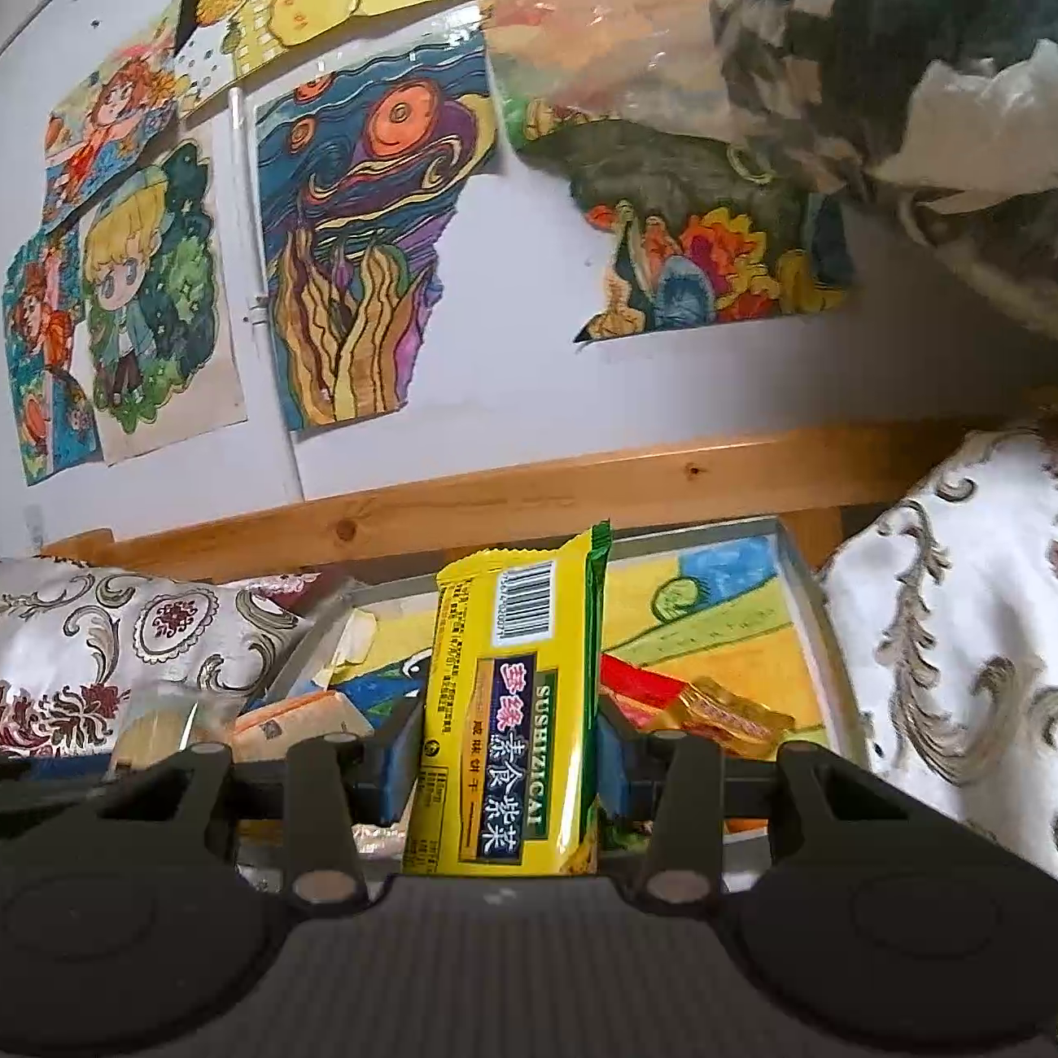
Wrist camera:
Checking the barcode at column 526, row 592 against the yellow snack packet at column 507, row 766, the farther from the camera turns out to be the barcode.
